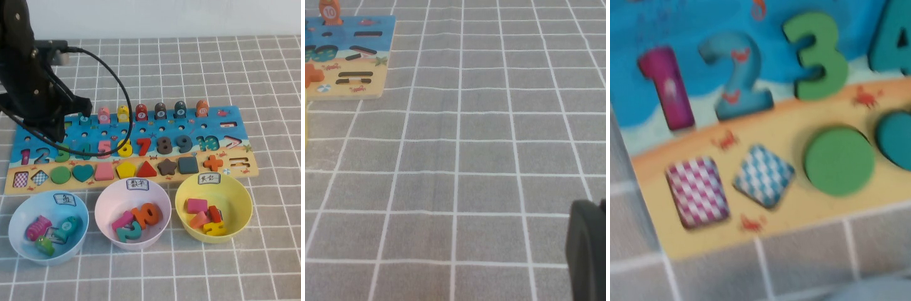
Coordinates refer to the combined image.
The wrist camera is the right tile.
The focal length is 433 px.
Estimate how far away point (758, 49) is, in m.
0.199
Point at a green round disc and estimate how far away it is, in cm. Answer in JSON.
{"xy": [840, 160], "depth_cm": 20.5}
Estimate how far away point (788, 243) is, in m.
0.225
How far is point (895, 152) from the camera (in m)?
0.207
